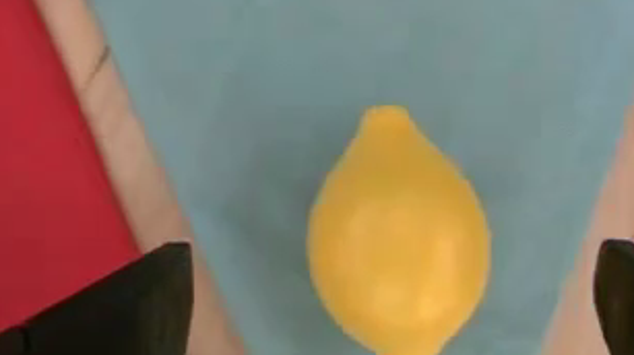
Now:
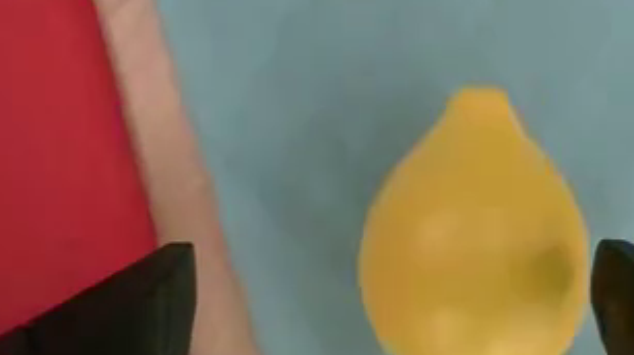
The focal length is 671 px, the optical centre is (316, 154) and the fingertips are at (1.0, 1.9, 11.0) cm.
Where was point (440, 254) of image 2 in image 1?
[371, 239]
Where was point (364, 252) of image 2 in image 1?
[310, 246]
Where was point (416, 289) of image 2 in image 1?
[354, 269]
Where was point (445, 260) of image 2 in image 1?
[375, 243]
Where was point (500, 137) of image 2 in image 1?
[406, 143]
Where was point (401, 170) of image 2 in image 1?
[332, 177]
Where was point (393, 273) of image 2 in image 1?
[334, 259]
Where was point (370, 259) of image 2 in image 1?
[316, 250]
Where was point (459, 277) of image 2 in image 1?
[386, 255]
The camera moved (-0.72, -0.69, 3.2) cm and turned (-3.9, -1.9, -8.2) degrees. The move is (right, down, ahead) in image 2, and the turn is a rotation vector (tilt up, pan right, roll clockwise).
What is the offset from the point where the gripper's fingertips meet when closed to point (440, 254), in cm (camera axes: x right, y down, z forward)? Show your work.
In image 1: (371, 239)
Lens distortion: small
Corrected for the turn = (371, 239) rotated by (3.9, 1.9, 8.2) degrees = (384, 202)
Shift in x = 384 − 440 = -56 px
Pixels from centre = 384 − 316 = 68 px
Depth = (focal length × move right − pixels from centre × move ahead) / shift = (671 × (-0.72) − 68 × 3.2) / (-56) = (-483.12 − 217.6) / (-56) = -700.72 / (-56) = 12.5 cm
Right of the camera = (x − centre x) × depth / focal length = (440 − 316) × 12.5 / 671 = 2.3 cm
Down from the camera = (y − centre y) × depth / focal length = (254 − 154) × 12.5 / 671 = 1.9 cm
From the fingertips = (right, down, depth) − fingertips = (2.3, 1.9, 12.5) − (1.0, 1.9, 11.0) = (1.3, 0.0, 1.5) cm
If I closed now, would that point be between the fingertips? maybe
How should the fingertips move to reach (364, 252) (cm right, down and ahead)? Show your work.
In image 1: (310, 246)
Lens distortion: small
Corrected for the turn = (310, 246) rotated by (3.9, 1.9, 8.2) degrees = (322, 200)
Shift in y = 200 − 252 = -52 px
Pixels from centre = 200 − 154 = 46 px
Depth = (focal length × move down − pixels from centre × move ahead) / shift = (671 × (-0.69) − 46 × 3.2) / (-52) = (-462.99 − 147.2) / (-52) = -610.19 / (-52) = 11.7 cm
Right of the camera = (x − centre x) × depth / focal length = (364 − 316) × 11.7 / 671 = 0.8 cm
Down from the camera = (y − centre y) × depth / focal length = (252 − 154) × 11.7 / 671 = 1.7 cm
From the fingertips = (right, down, depth) − fingertips = (0.8, 1.7, 11.7) − (1.0, 1.9, 11.0) = (-0.2, -0.2, 0.7) cm
If I closed now, would that point be between the fingertips? maybe
